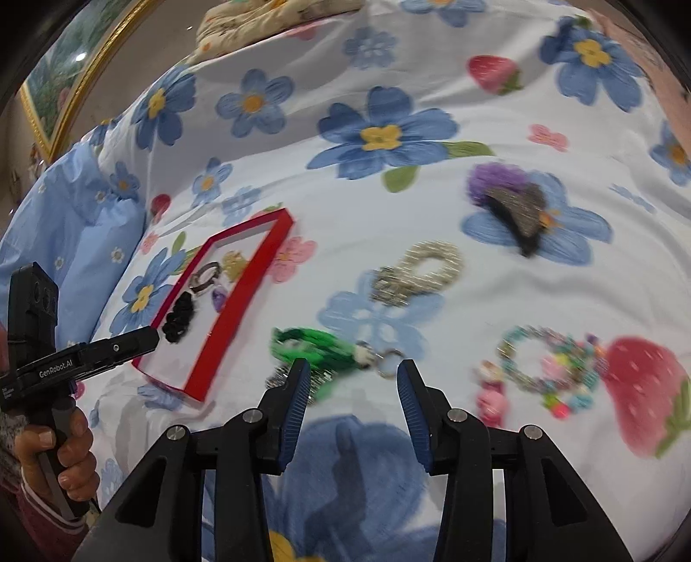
- Right or left: which way would the small pink charm need to move to be horizontally centred in the frame?
(A) left
(B) right
- A
- The pearl scrunchie doesn't move, so does the small pink charm have to travel farther from the camera or closer to the camera to get to it?
(A) farther
(B) closer
- A
- Depth from the camera, the small pink charm as reference: is the purple puff farther or closer?
(A) closer
(B) farther
- B
- In this photo, which way must the purple puff travel vertically to reach the pearl scrunchie: up or down?
(A) up
(B) down
- B
